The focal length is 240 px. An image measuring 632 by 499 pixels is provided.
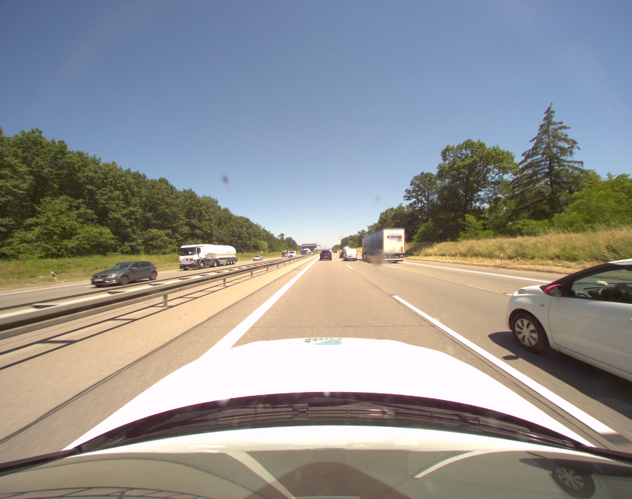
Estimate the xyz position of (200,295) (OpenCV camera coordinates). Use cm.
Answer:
(-433, 171, 857)

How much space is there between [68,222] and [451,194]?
56395mm

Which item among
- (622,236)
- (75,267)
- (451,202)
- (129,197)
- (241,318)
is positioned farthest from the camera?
(129,197)

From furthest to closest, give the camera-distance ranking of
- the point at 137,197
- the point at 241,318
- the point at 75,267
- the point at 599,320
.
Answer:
the point at 137,197 > the point at 75,267 > the point at 241,318 > the point at 599,320

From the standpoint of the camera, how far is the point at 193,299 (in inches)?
312

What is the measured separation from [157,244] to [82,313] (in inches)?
2203

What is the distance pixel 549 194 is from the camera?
25.1 m

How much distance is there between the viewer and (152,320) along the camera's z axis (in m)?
5.53

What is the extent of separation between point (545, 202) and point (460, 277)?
20.5 meters

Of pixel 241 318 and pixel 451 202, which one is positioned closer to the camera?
pixel 241 318

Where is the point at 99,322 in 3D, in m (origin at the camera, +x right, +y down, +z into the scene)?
(-5.08, 1.68, 5.45)

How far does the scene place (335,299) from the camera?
7.53 m

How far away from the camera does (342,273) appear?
16239 mm

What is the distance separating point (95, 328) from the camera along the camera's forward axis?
5.00 m

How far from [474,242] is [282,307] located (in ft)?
96.5

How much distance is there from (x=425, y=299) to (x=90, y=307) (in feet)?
26.2

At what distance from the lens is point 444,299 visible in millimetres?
7230

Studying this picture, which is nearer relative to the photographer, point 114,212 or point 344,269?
point 344,269

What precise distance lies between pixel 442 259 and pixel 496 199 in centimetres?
1716

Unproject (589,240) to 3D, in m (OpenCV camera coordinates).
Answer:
(17.32, -0.46, 15.19)

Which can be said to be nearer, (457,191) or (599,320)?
(599,320)

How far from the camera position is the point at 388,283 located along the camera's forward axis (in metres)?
11.0

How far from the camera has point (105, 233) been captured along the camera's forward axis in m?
37.3
